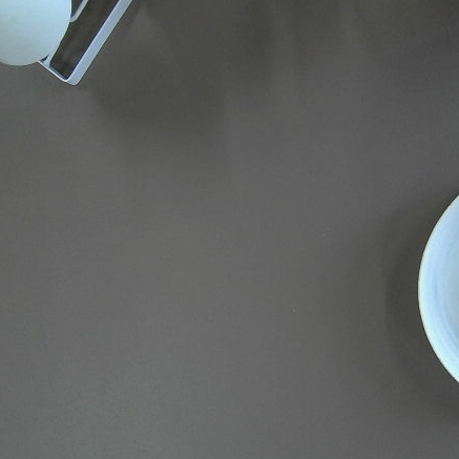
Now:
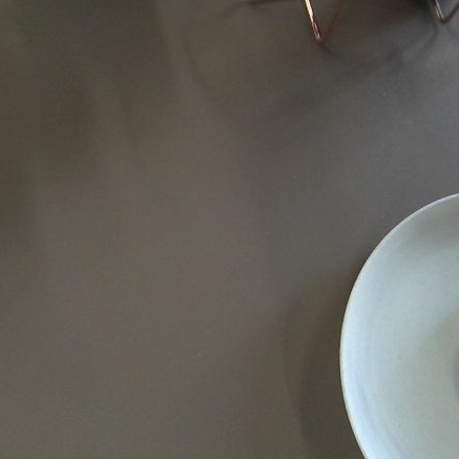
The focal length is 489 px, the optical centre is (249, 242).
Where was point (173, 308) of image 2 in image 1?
[351, 217]
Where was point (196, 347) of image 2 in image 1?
[362, 241]
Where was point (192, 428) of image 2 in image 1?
[353, 284]
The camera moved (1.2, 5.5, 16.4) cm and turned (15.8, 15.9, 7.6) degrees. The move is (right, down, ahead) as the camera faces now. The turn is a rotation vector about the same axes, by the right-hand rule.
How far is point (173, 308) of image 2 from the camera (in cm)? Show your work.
Match in image 1: (351, 217)
Lens distortion: small
Without the rotation = (351, 217) rotated by (-15.8, -15.9, -7.6) degrees = (219, 349)
Parallax in x = 219 - 173 = 46 px
Pixels from centre = 219 - 249 = -30 px
Depth = (focal length · move right - pixels from centre · move ahead) / parallax = (489 · 1.2 - (-30) · 16.4) / 46 = (586.8 - (-492)) / 46 = 1078.8 / 46 = 23.5 cm
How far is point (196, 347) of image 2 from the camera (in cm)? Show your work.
Match in image 1: (362, 241)
Lens distortion: small
Without the rotation = (362, 241) rotated by (-15.8, -15.9, -7.6) degrees = (233, 372)
Parallax in x = 233 - 196 = 37 px
Pixels from centre = 233 - 249 = -16 px
Depth = (focal length · move right - pixels from centre · move ahead) / parallax = (489 · 1.2 - (-16) · 16.4) / 37 = (586.8 - (-262.4)) / 37 = 849.2 / 37 = 23.0 cm
